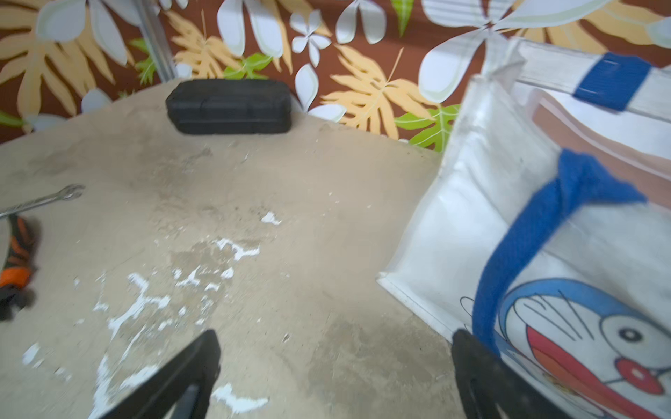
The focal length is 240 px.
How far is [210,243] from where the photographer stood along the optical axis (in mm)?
332

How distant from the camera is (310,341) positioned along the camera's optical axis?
25.6 cm

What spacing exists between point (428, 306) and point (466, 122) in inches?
7.50

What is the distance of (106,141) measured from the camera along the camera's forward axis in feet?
1.563

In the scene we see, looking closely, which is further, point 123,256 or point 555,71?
point 123,256

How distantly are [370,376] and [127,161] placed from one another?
530 mm

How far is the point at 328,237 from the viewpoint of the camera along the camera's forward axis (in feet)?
1.145

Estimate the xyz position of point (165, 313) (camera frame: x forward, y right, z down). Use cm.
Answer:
(26.8, -19.3, 11.1)

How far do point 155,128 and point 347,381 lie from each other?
23.51 inches

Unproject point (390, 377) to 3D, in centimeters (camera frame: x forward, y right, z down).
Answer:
(23.9, 5.7, 16.0)

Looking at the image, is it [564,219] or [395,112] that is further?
[395,112]

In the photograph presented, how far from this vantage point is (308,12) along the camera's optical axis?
483mm

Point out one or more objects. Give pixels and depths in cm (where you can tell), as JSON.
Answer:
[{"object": "bag", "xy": [471, 235], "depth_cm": 18.3}, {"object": "pouch", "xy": [599, 144], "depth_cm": 21.7}, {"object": "wrench", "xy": [43, 199]}, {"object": "hanging blue handle", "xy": [526, 254], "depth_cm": 12.5}]

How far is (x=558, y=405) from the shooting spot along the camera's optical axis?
208 mm

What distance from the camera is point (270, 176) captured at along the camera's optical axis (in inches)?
17.05

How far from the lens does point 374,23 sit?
1.462 feet

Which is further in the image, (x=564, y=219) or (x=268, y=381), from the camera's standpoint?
(x=268, y=381)

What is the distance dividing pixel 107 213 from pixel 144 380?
10.04 inches
